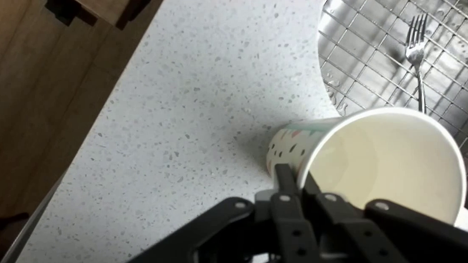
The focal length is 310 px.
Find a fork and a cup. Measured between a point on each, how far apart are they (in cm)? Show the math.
Fork: pixel (415, 42), depth: about 45.0 cm
Cup: pixel (380, 153), depth: about 21.0 cm
Difference in the image plane: about 23.1 cm
Depth difference = 45.0 - 21.0 = 24.0 cm
Distance = sqrt(difference in the image plane^2 + depth difference^2) = sqrt(23.1^2 + 24.0^2) = 33.3 cm
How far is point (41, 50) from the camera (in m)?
1.126
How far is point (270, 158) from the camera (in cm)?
23.4
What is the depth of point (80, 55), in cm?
113.7
